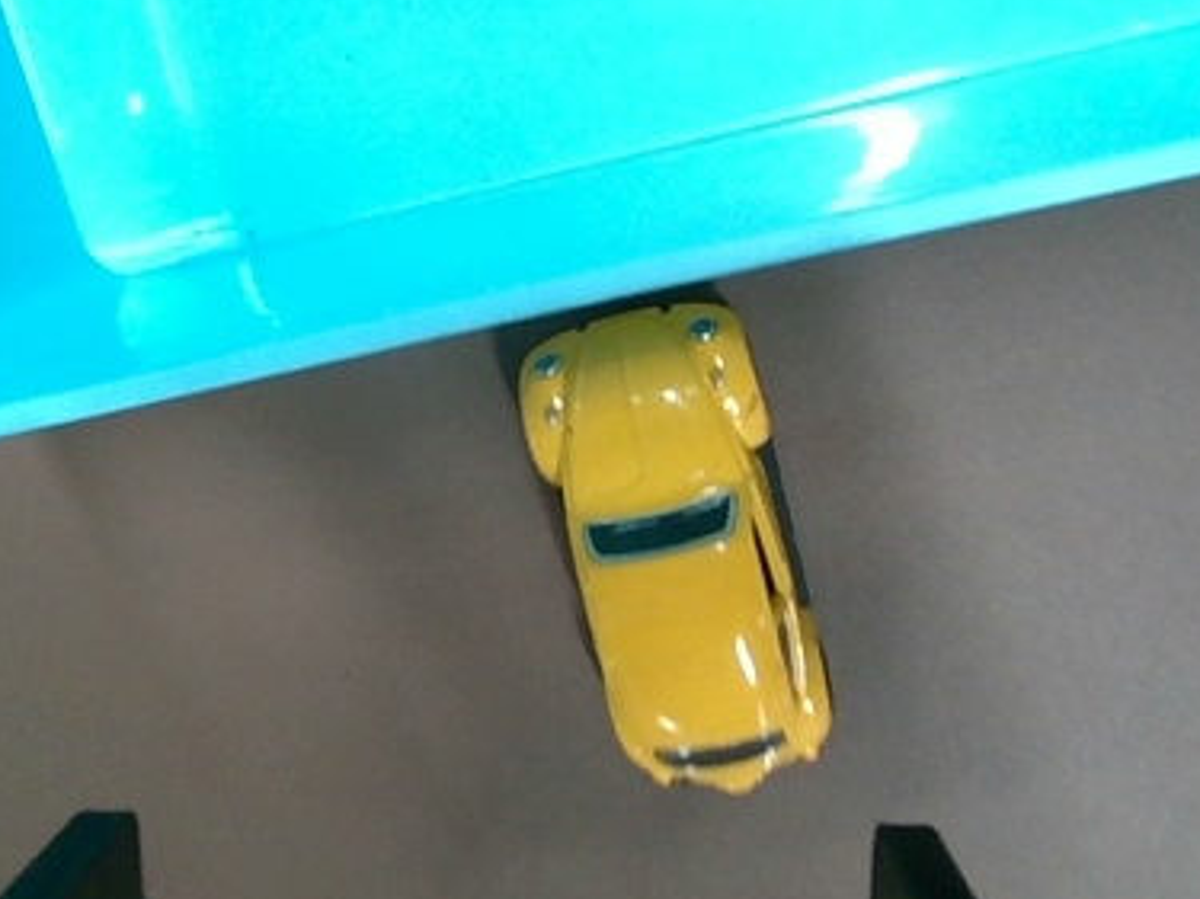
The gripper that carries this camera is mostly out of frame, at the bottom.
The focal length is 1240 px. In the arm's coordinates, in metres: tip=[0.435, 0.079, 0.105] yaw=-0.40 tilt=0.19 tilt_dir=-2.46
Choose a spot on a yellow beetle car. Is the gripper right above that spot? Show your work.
Yellow beetle car: pixel (644, 407)
Going straight down, the gripper lands at: (585, 573)
Gap right in the picture ≈ 0.015 m
Gap up in the picture ≈ 0.044 m
Picture right, in the arm's axes = (cos(yaw), sin(yaw)) = (cos(-0.40), sin(-0.40)) = (0.921, -0.389)
Picture up, in the arm's axes = (-sin(yaw), cos(yaw)) = (0.389, 0.921)
Move = gap right * picture right + gap up * picture up = 0.015 * (0.921, -0.389) + 0.044 * (0.389, 0.921) = (0.031, 0.035) m
Target = tip + move = (0.435, 0.079) + (0.031, 0.035) = (0.466, 0.114) m
Distance to move = sqrt(0.031^2 + 0.035^2) = 0.047 m
Lined up (within 0.02 m)? 0.047 >= 0.02, so no
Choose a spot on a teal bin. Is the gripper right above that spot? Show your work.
Teal bin: pixel (75, 27)
Going straight down, the gripper lands at: (585, 573)
Gap right in the picture ≈ -0.101 m
Gap up in the picture ≈ 0.117 m
Picture right, in the arm's axes = (cos(yaw), sin(yaw)) = (cos(-0.40), sin(-0.40)) = (0.921, -0.389)
Picture up, in the arm's axes = (-sin(yaw), cos(yaw)) = (0.389, 0.921)
Move = gap right * picture right + gap up * picture up = -0.101 * (0.921, -0.389) + 0.117 * (0.389, 0.921) = (-0.048, 0.147) m
Target = tip + move = (0.435, 0.079) + (-0.048, 0.147) = (0.387, 0.226) m
Distance to move = sqrt((-0.048)^2 + 0.147^2) = 0.155 m
Lined up (within 0.02 m)? 0.155 >= 0.02, so no
